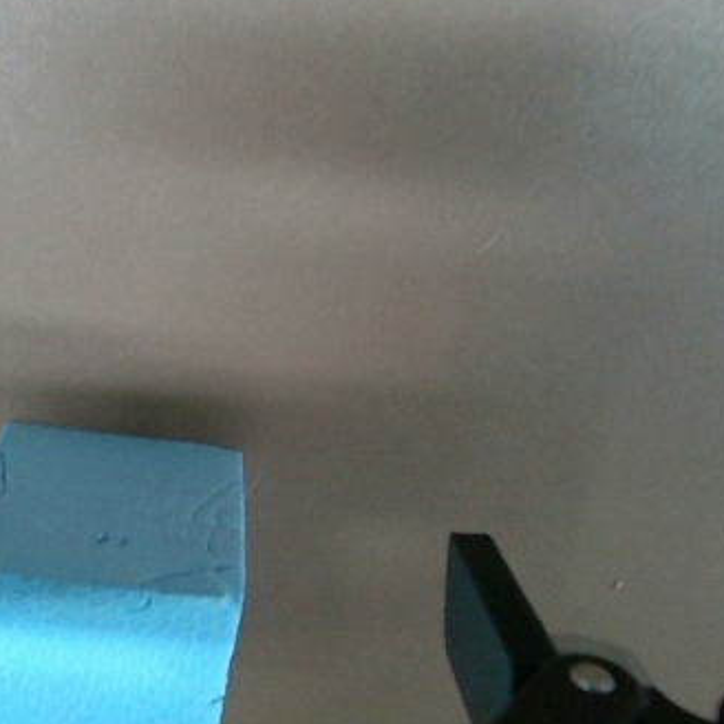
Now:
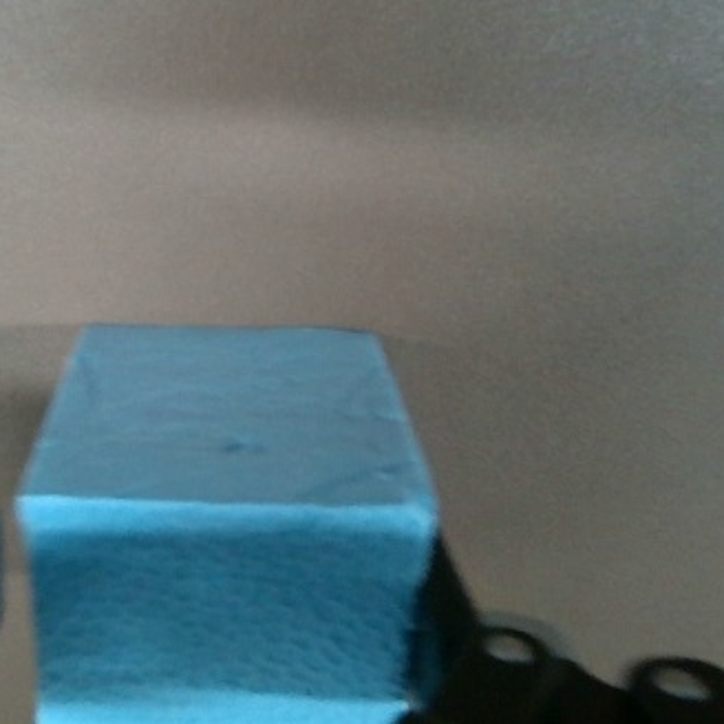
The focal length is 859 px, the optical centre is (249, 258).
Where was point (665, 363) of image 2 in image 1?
[457, 473]
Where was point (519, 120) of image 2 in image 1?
[327, 278]
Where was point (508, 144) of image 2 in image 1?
[319, 296]
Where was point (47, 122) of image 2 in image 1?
out of view
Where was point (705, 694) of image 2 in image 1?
on the gripper
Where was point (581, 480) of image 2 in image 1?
[394, 569]
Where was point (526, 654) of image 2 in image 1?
on the gripper
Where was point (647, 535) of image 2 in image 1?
hidden
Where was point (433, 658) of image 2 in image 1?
on the gripper
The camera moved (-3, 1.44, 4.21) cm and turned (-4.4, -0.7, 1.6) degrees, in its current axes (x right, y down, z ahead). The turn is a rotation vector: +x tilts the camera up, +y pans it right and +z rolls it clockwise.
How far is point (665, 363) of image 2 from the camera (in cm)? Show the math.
Match in image 1: (457, 473)
Lens distortion: small
With the camera's turn undone = (457, 473) rotated by (4.4, 0.7, -1.6) degrees = (470, 399)
Shift in x = 470 - 665 = -195 px
Pixels from centre = 470 - 249 = 221 px
Depth = (focal length * move right - pixels from centre * move ahead) / shift = (859 * (-3) - 221 * 4.21) / (-195) = (-2577 - 930.41) / (-195) = -3507.41 / (-195) = 18.0 cm
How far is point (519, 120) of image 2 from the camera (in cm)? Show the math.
Match in image 1: (327, 278)
Lens distortion: small
With the camera's turn undone = (327, 278) rotated by (4.4, 0.7, -1.6) degrees = (337, 210)
Shift in x = 337 - 519 = -182 px
Pixels from centre = 337 - 249 = 88 px
Depth = (focal length * move right - pixels from centre * move ahead) / shift = (859 * (-3) - 88 * 4.21) / (-182) = (-2577 - 370.48) / (-182) = -2947.48 / (-182) = 16.2 cm
